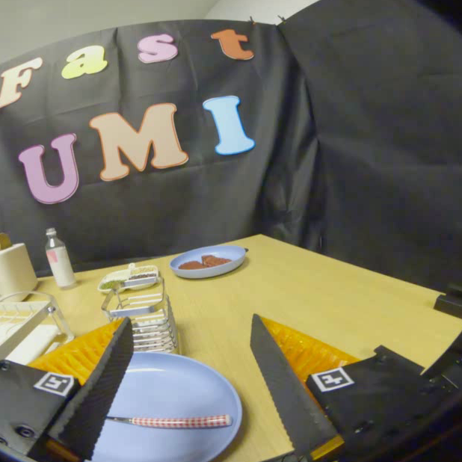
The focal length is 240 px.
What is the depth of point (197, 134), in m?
0.918
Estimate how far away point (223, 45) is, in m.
0.863
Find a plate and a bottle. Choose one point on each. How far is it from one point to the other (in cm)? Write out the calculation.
Plate: at (231, 252), depth ≈ 63.4 cm
Bottle: at (58, 259), depth ≈ 59.8 cm
Difference across the image ≈ 47.4 cm
Depth difference = 63.4 − 59.8 = 3.6 cm
Straight-line distance = √(difference across the image² + depth difference²) = √(47.4² + 3.6²) = 47.5 cm
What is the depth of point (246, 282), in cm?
46.0
